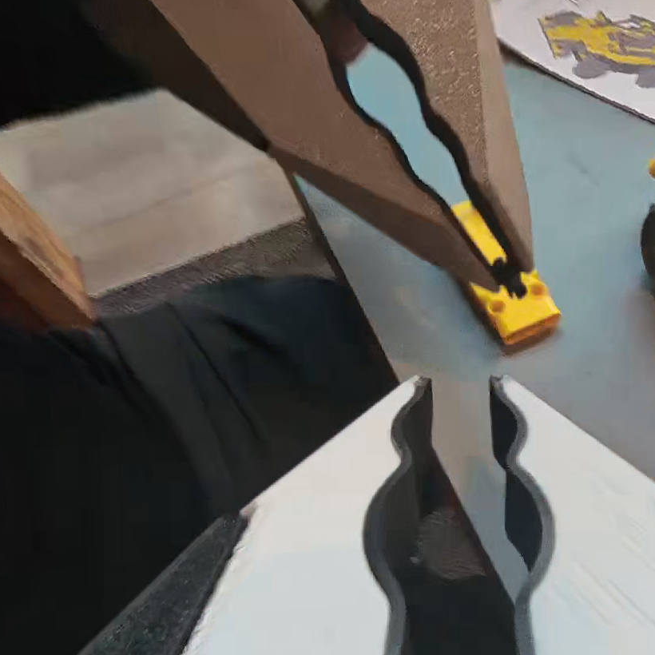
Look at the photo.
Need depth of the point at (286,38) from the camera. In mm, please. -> I'd say 164 millimeters.
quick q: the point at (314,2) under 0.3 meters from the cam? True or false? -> True.
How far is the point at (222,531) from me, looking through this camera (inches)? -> 3.7 inches or so.
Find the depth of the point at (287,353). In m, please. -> About 0.384 meters from the camera.
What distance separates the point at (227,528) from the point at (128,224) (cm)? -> Straight line: 134.0 centimeters.
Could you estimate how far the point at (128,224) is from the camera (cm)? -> The point at (128,224) sits about 137.4 centimeters away.
